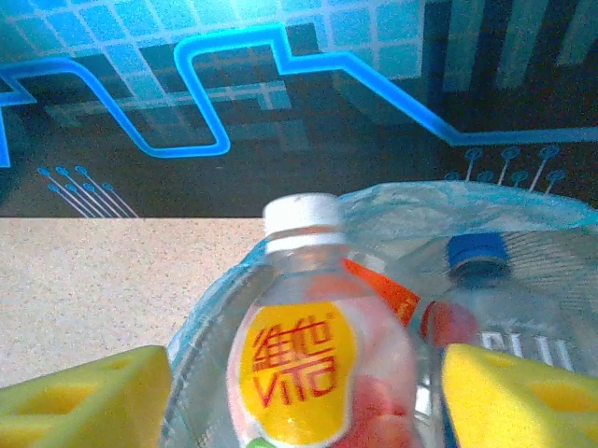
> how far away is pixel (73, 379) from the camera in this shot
about 2.8 in
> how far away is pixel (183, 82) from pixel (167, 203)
about 9.9 in
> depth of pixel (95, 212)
about 25.4 in
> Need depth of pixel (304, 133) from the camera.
about 16.2 in
